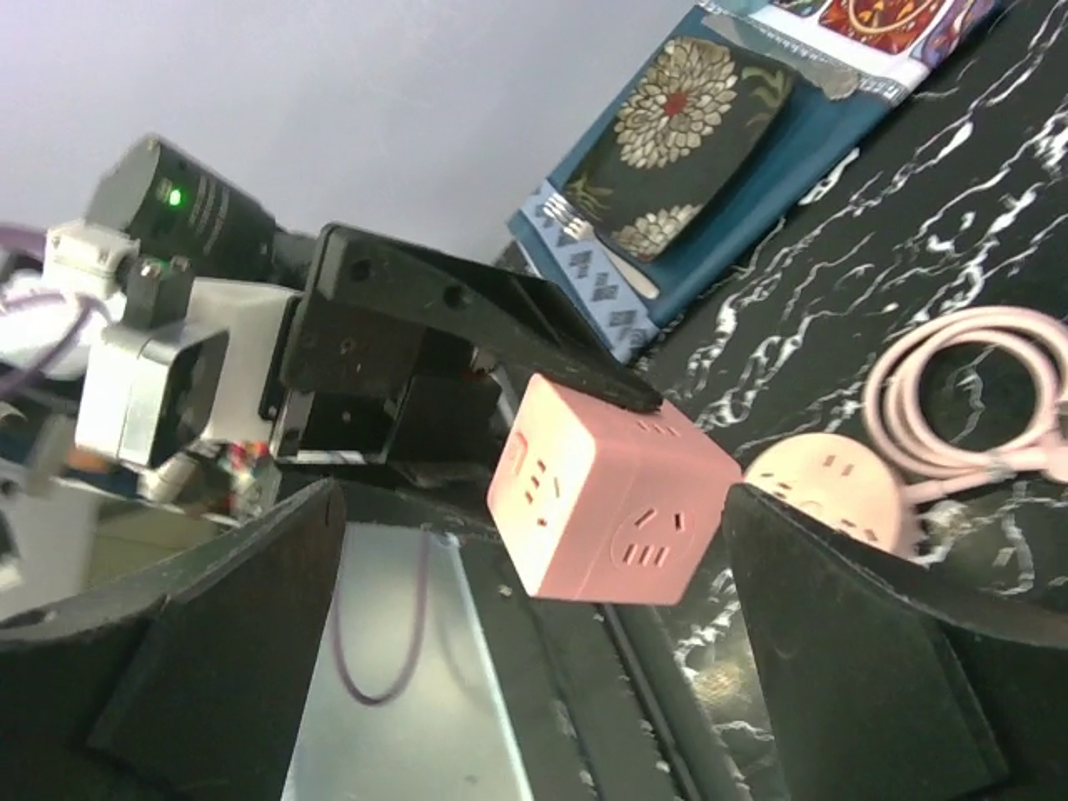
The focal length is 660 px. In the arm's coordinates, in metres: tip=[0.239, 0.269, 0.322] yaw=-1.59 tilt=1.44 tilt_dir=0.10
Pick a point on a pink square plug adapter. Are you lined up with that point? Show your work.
Pink square plug adapter: pixel (606, 499)
Going straight down, the gripper lands at: (930, 654)
Gap right in the image ≈ -0.016 m
Gap up in the image ≈ 0.018 m
Image right, in the arm's axes = (cos(yaw), sin(yaw)) = (cos(-1.59), sin(-1.59)) = (-0.019, -1.000)
Image up, in the arm's axes = (-sin(yaw), cos(yaw)) = (1.000, -0.019)
Move = gap right × image right + gap up × image up = -0.016 × (-0.019, -1.000) + 0.018 × (1.000, -0.019) = (0.018, 0.016) m
New position = tip + move = (0.239, 0.269) + (0.018, 0.016) = (0.257, 0.285) m
Distance to move = √(0.018² + 0.016²) = 0.024 m
Lined up (within 0.02 m)? 0.024 ≥ 0.02, so no
